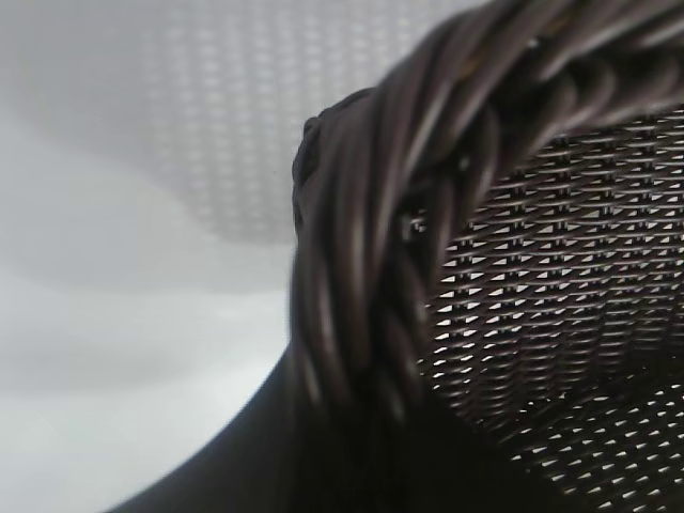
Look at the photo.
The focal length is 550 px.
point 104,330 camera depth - 253 mm
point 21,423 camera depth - 251 mm
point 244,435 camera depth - 79 mm
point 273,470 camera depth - 69 mm
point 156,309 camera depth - 258 mm
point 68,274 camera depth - 240 mm
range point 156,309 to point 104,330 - 24 mm
